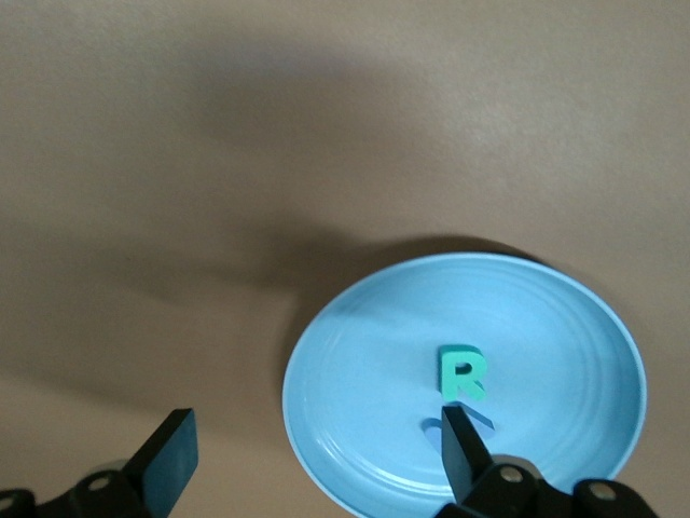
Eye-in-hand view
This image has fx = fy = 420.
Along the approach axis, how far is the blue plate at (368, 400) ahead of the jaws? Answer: About 0.089 m, forward only.
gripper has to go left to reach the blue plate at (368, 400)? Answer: No.
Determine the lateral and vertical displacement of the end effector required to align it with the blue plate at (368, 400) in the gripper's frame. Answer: Move 0.024 m right and 0.037 m down.
